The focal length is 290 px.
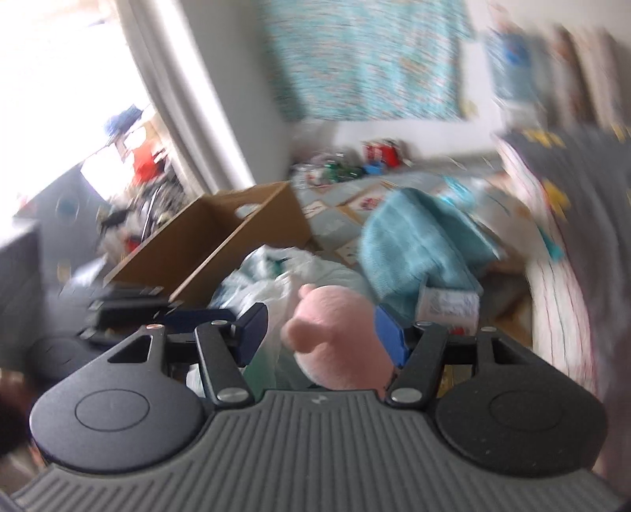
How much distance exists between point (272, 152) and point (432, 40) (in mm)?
1322

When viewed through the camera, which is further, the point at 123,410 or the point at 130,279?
the point at 130,279

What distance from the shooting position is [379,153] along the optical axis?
6.031ft

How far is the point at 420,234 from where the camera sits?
29.8cm

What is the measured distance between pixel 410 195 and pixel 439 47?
1572 mm

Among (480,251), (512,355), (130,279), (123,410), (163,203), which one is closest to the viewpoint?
(123,410)

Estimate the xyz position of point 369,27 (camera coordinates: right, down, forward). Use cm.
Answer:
(29.0, -128.4, 137.6)

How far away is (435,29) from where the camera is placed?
1.24 m

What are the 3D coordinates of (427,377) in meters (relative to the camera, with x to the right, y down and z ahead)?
(0.026, 0.033, 0.064)

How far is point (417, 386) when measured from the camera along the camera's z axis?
62 mm

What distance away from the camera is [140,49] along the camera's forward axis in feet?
4.76

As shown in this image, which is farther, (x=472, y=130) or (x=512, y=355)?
(x=472, y=130)

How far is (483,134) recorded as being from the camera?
1.48 m

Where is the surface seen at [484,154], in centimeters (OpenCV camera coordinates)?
(100.1, -55.0, 153.6)

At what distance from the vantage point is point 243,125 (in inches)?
72.05

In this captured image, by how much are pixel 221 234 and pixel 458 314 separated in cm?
65.4

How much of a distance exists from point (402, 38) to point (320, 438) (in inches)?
73.10

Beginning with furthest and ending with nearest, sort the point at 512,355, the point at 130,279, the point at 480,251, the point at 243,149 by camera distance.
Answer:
the point at 243,149, the point at 130,279, the point at 480,251, the point at 512,355

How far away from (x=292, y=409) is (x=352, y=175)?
204.9 cm

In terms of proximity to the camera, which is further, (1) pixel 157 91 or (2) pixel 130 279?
(1) pixel 157 91

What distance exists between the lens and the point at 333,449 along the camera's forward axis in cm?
4.6

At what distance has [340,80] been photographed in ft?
5.37

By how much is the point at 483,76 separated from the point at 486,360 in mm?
1805
